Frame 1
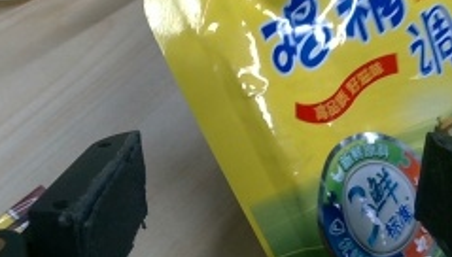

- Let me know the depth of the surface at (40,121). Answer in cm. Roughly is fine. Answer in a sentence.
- The surface at (40,121) has a depth from the camera of 16 centimetres.
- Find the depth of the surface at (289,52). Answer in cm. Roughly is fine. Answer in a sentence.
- In camera coordinates, the surface at (289,52) has a depth of 11 centimetres.
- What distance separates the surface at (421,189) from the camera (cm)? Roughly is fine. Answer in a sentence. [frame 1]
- The camera's distance to the surface at (421,189) comes out to 9 centimetres.
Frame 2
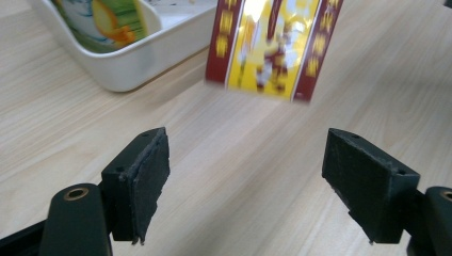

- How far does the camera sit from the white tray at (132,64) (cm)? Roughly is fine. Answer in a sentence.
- The z-distance from the camera to the white tray at (132,64) is 18 centimetres.
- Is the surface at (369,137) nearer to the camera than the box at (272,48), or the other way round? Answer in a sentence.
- The box at (272,48) and the surface at (369,137) differ in depth, and the closer of them is the box at (272,48).
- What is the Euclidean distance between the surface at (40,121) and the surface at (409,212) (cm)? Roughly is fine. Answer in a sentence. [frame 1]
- The Euclidean distance from the surface at (40,121) to the surface at (409,212) measures 14 centimetres.
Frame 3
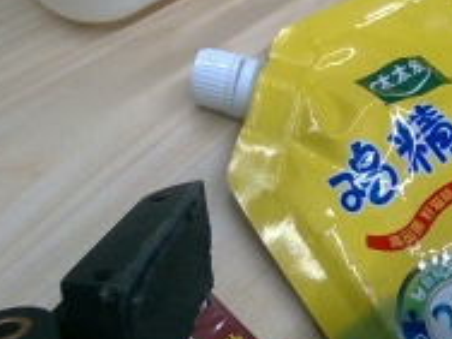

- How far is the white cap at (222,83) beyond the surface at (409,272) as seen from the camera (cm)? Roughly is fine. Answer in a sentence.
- Compared with the surface at (409,272), the white cap at (222,83) is farther from the lens by 3 centimetres.
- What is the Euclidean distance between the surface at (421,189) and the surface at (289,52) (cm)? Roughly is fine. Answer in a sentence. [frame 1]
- The real-world distance between the surface at (421,189) and the surface at (289,52) is approximately 5 centimetres.
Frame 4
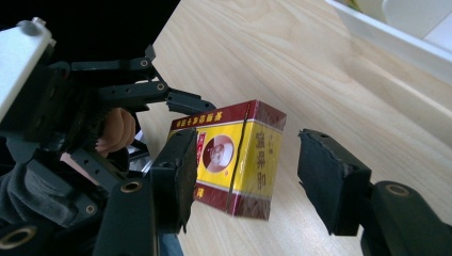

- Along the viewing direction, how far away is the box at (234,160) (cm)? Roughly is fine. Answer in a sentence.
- The box at (234,160) is at a depth of 12 centimetres.
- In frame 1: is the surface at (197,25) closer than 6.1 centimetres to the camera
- No
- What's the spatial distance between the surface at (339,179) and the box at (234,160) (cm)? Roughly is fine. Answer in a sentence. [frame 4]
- A straight line from the surface at (339,179) to the box at (234,160) would be 6 centimetres long.
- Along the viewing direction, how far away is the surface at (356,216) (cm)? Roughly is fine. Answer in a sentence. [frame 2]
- In camera coordinates, the surface at (356,216) has a depth of 8 centimetres.
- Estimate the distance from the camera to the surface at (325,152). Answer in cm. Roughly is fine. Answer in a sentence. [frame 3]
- The surface at (325,152) is at a depth of 17 centimetres.
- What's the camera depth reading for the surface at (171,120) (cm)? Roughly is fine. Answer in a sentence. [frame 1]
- Looking through the camera, the surface at (171,120) is about 17 centimetres away.
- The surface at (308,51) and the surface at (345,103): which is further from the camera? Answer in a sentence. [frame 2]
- Measured from the camera, the farther of the surface at (308,51) and the surface at (345,103) is the surface at (345,103).
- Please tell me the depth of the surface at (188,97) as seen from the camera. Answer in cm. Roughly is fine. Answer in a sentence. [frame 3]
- In camera coordinates, the surface at (188,97) has a depth of 20 centimetres.
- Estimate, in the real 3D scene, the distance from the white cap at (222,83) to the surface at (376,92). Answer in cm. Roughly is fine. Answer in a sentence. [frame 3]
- Measured point to point, the white cap at (222,83) and the surface at (376,92) are 5 centimetres apart.
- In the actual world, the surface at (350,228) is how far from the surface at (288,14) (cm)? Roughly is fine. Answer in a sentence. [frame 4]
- Measured point to point, the surface at (350,228) and the surface at (288,14) are 23 centimetres apart.
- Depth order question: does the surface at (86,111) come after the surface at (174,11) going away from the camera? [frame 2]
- No
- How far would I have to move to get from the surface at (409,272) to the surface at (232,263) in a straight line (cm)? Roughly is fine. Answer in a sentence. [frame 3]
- Taking depth into account, the surface at (409,272) and the surface at (232,263) are 5 centimetres apart.
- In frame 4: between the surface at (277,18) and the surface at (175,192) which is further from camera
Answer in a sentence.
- Of the surface at (277,18) and the surface at (175,192), the one sitting further away is the surface at (277,18).
